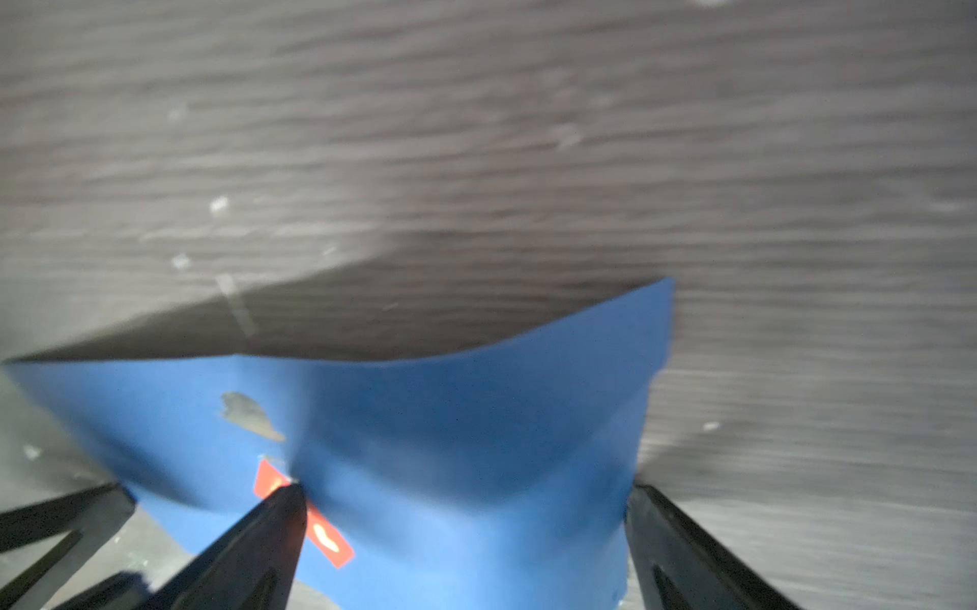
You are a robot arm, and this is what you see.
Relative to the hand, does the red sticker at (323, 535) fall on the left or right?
left

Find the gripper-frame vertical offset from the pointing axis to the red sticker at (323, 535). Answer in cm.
2.9 centimetres down

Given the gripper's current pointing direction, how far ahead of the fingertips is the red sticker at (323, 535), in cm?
~0.9 centimetres

